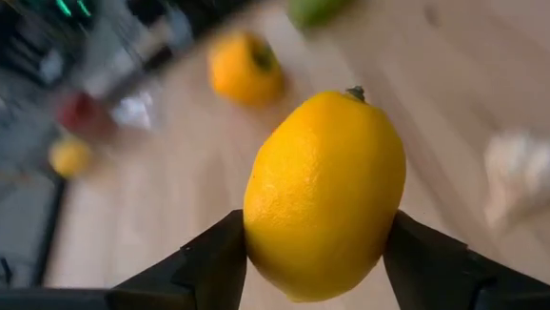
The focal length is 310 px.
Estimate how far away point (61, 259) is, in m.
0.476
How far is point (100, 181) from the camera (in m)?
0.523
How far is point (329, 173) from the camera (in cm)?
7.9
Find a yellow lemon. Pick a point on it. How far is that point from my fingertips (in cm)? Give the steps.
Where the fingertips would meet: at (317, 228), depth ~ 11.0 cm
Yellow lemon: at (323, 195), depth ~ 8.0 cm
Ahead = object depth - fingertip depth = 8.0 - 11.0 = -3.0 cm
Right of the fingertips ~ -0.1 cm
Down from the fingertips ~ -1.4 cm
Distance = sqrt(ahead**2 + right**2 + down**2) = sqrt((-3.0)**2 + (-0.1)**2 + (-1.4)**2) = 3.3 cm
